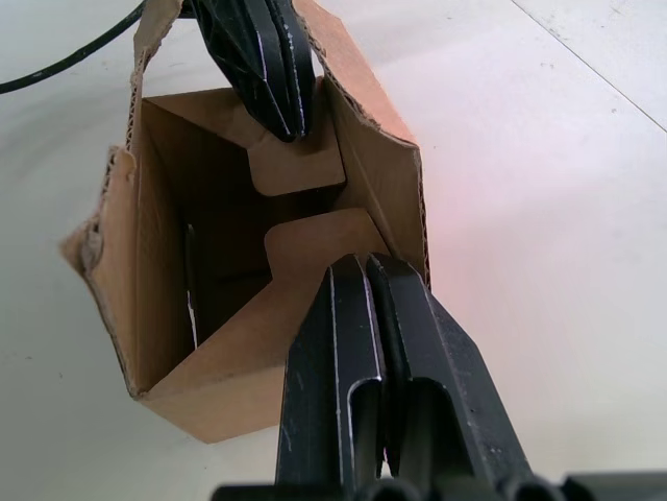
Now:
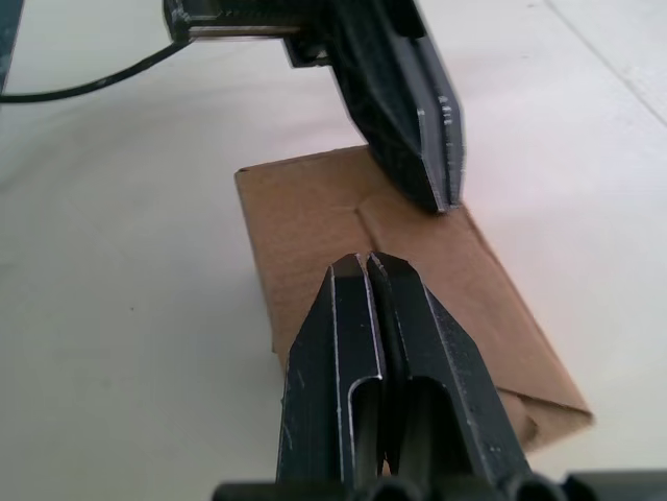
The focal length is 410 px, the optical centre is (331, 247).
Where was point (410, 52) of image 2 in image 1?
out of view
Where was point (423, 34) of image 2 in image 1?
out of view
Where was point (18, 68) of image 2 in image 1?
out of view
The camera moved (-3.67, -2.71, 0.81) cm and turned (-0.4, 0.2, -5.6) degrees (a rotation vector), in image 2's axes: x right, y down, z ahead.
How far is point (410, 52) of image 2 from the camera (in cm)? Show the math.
In image 1: out of view, so can't triangulate
Estimated depth ≈ 11.9 cm
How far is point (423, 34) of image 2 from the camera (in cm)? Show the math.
In image 1: out of view, so can't triangulate
Estimated depth ≈ 12.2 cm
